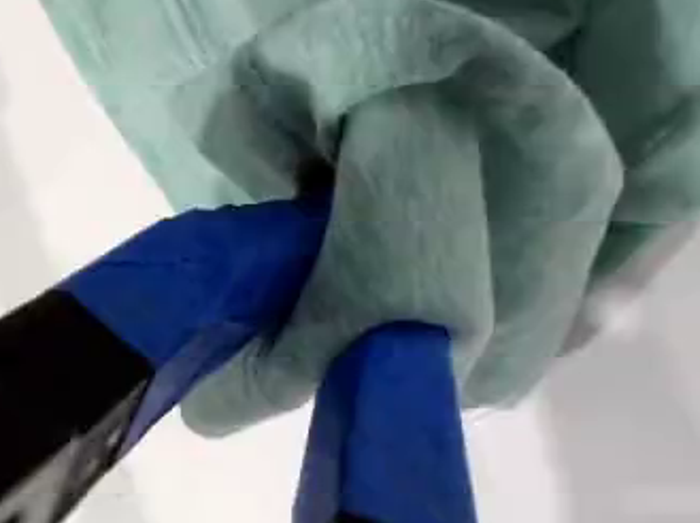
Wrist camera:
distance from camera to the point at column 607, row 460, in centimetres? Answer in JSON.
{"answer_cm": 26.2}
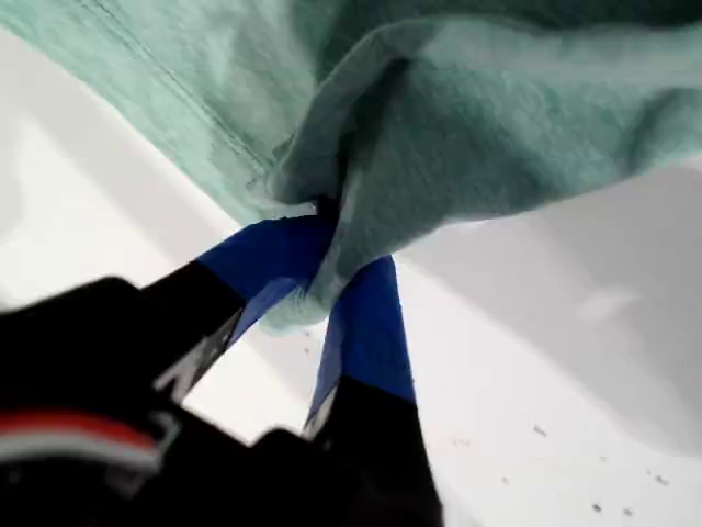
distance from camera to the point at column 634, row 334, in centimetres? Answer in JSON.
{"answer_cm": 12.5}
